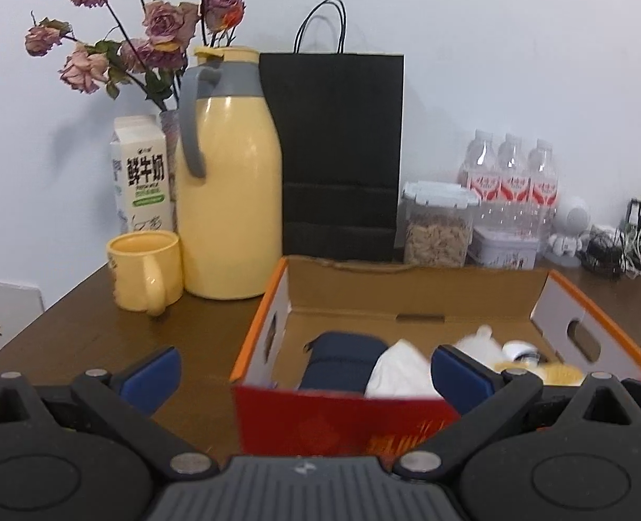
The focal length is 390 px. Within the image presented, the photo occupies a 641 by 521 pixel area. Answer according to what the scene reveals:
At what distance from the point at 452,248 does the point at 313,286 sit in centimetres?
24.9

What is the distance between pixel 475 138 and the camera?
0.630m

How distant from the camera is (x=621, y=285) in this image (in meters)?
0.555

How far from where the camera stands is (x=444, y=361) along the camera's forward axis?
0.422 feet

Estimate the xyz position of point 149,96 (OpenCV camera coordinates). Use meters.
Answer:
(-0.259, -0.250, 0.520)

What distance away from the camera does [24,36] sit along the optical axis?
0.586 m

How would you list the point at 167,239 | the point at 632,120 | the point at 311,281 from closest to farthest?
the point at 311,281
the point at 167,239
the point at 632,120

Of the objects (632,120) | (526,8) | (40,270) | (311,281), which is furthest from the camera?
(40,270)

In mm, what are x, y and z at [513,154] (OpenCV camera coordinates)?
(349, -188, 628)

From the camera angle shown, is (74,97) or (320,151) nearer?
(320,151)

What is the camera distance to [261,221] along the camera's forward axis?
1.561 ft

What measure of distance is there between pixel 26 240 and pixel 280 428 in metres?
0.871

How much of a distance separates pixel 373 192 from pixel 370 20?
310mm

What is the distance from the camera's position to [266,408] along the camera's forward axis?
0.752 ft

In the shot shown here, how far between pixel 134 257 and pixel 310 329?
0.703 ft

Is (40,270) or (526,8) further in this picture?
(40,270)

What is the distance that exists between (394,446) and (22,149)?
927 mm

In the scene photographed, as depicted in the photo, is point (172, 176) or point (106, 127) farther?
point (106, 127)

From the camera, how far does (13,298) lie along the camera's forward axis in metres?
0.805

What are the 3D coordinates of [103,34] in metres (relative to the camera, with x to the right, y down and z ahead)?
(-0.425, -0.445, 0.594)

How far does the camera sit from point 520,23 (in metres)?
0.559

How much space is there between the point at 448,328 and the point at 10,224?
97.1 centimetres

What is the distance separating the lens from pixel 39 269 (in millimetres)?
778
